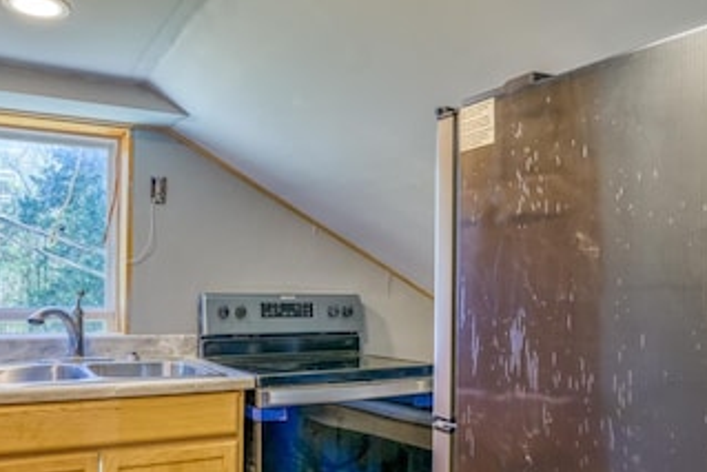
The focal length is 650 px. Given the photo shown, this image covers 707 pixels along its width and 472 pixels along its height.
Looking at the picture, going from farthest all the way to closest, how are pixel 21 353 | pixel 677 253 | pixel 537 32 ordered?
1. pixel 21 353
2. pixel 537 32
3. pixel 677 253

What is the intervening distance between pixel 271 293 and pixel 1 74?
140 cm

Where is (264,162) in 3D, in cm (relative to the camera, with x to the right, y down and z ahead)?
(-38, -30, 272)

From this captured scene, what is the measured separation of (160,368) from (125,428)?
0.65 m

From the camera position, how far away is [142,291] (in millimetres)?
2649

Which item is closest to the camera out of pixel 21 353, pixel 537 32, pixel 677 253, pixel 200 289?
pixel 677 253

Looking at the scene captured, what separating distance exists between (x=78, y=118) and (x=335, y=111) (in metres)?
1.14

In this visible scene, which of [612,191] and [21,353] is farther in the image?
[21,353]

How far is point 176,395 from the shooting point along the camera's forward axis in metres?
2.02

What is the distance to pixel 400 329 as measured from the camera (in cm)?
326

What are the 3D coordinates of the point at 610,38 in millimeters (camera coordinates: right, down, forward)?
(541, -417, 1477)

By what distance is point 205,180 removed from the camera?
2.85 metres

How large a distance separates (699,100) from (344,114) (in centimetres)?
144

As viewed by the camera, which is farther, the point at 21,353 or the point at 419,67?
the point at 21,353

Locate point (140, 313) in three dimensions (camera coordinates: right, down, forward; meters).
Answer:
(-0.90, 0.33, 2.64)

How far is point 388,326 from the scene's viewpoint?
10.6 feet

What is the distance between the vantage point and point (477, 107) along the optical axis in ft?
3.67

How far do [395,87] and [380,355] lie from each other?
1601 mm

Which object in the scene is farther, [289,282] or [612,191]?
[289,282]

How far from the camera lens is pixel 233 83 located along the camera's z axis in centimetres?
225

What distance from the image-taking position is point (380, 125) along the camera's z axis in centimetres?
211

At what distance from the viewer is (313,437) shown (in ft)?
7.31

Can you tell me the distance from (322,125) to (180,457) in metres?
1.21
